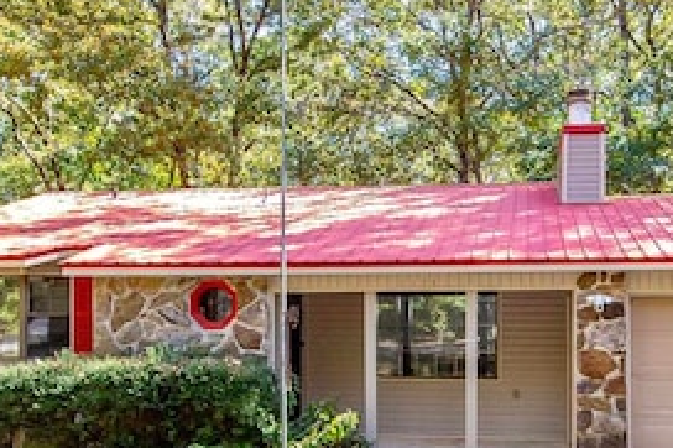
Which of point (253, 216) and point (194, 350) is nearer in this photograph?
point (194, 350)

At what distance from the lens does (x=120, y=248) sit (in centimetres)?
952

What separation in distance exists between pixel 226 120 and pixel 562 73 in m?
7.31

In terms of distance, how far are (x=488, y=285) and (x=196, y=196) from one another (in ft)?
19.7

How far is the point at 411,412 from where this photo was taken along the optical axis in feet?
33.2

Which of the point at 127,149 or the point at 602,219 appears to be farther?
the point at 127,149

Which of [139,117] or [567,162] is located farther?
[139,117]

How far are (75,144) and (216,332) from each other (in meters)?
11.8

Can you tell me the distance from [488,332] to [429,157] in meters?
9.54

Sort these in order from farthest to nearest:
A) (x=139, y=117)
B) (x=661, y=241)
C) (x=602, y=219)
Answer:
1. (x=139, y=117)
2. (x=602, y=219)
3. (x=661, y=241)

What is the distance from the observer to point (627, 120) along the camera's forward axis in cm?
1581

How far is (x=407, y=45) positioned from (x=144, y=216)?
842 centimetres

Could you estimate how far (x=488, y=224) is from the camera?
30.9 feet

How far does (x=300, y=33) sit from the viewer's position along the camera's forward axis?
18230mm

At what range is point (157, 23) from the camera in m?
18.8

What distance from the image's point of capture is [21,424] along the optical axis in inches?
326

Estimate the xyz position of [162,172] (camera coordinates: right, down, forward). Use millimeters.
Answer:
(-4379, -1227, 21385)

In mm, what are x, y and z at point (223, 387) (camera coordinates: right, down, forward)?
(-1060, 1606, 7606)

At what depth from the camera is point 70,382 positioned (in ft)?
26.1

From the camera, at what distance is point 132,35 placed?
1764 centimetres

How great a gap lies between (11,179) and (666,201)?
54.0 feet

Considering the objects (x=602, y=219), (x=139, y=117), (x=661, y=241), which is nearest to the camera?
(x=661, y=241)

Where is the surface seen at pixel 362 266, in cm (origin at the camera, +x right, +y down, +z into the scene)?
(30, 47, 824)
